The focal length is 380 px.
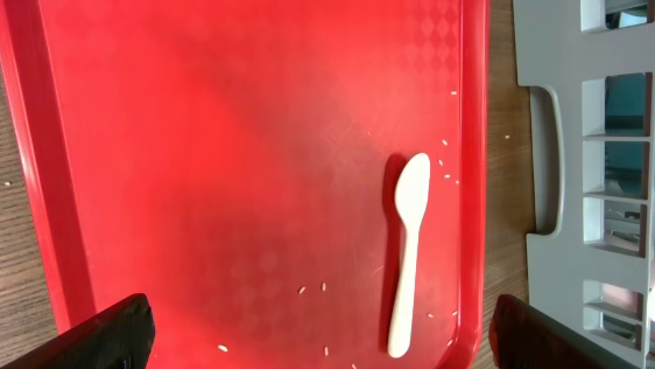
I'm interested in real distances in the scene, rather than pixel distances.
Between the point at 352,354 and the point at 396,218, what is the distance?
10.4 centimetres

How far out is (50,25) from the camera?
15.7 centimetres

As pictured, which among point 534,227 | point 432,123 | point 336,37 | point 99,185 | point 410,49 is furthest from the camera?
point 534,227

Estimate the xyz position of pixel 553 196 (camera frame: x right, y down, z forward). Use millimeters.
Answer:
(220, 12, 367)

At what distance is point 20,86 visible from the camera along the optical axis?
0.145 m

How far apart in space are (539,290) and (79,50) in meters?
0.445

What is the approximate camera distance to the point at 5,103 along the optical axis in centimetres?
15.5

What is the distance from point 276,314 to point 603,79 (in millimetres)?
313

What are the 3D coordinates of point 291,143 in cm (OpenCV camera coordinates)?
(-2.1, -2.5, 22.7)

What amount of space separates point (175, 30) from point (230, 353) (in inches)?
7.08

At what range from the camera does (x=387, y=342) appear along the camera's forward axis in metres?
0.295

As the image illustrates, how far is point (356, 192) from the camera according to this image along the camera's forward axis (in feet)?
0.849

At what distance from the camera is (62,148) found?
164mm

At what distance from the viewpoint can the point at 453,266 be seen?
1.082 ft

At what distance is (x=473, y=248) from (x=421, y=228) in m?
0.063

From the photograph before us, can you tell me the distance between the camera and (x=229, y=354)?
8.76 inches

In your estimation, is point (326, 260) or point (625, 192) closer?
point (326, 260)

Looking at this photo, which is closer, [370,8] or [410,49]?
[370,8]

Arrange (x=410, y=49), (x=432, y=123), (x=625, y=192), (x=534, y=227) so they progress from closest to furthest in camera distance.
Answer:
(x=410, y=49)
(x=432, y=123)
(x=625, y=192)
(x=534, y=227)

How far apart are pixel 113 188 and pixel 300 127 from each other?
0.346 feet

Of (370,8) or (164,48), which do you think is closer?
(164,48)

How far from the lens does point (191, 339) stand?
209 millimetres

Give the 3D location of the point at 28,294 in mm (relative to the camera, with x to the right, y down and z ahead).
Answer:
(-134, 50, 168)
